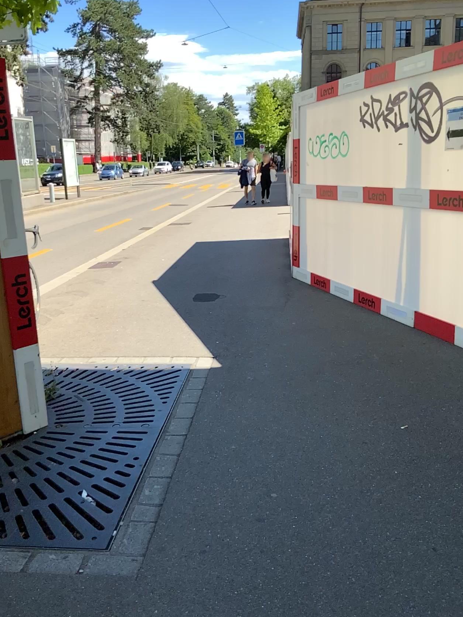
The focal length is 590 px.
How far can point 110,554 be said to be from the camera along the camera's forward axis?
2244 millimetres

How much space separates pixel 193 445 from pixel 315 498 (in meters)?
0.77

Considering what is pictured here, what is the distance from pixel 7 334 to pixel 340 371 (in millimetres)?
2125

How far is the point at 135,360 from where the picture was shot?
4.41 m

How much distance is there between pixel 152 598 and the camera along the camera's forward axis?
6.58 ft

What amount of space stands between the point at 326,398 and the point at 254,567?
1.57 m

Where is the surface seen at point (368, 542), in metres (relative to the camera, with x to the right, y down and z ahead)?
(0.51, 0.87, 2.24)

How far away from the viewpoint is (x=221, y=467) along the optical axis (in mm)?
2824

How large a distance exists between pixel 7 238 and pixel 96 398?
4.02 ft

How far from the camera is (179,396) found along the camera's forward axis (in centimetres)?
377

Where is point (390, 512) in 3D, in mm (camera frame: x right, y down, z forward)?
(641, 823, 2421)

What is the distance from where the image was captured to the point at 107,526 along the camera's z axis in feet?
7.91

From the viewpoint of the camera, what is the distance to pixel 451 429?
10.2ft

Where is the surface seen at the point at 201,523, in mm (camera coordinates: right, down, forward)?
(-119, 864, 2395)

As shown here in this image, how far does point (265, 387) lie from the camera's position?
3798 millimetres

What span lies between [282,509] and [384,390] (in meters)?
1.42

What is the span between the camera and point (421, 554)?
2174 millimetres

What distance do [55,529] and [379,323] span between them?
3319mm
